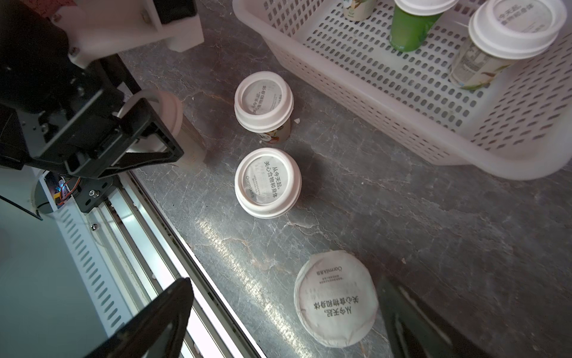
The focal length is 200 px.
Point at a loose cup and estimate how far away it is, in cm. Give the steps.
Pixel: (263, 102)
Endpoints: (234, 102), (293, 110)
Apparent size = sqrt((293 - 234)^2 + (110 - 102)^2) = 60 px
True size ≈ 6.8 cm
Depth = focal length * true size / apparent size = 200 * 6.8 / 60 = 22.7 cm
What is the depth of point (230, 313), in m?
0.259
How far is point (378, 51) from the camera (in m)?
0.303
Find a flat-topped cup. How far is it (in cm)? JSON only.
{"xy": [336, 299], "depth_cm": 18.0}
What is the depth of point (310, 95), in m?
0.313
